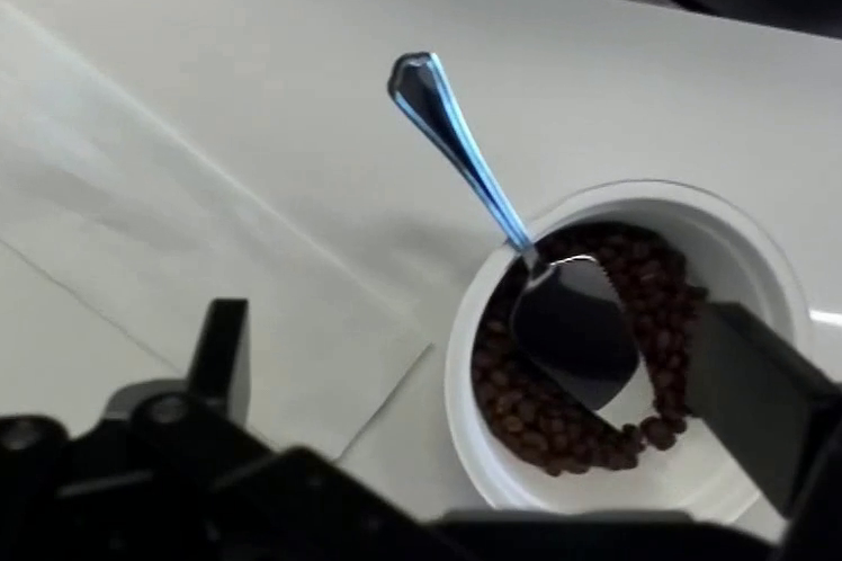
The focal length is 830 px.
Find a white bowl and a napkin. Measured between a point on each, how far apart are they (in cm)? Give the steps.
White bowl: pixel (689, 479), depth: about 37.1 cm
Napkin: pixel (48, 156), depth: about 35.3 cm
Offset across the image: about 31.6 cm
Depth offset = 37.1 - 35.3 = 1.8 cm
Straight-line distance = sqrt(offset across the image^2 + depth offset^2) = sqrt(31.6^2 + 1.8^2) = 31.7 cm
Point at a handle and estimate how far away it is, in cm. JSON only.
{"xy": [419, 88], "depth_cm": 27.2}
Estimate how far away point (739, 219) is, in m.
0.32
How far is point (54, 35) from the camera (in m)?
0.35
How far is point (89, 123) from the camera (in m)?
0.35
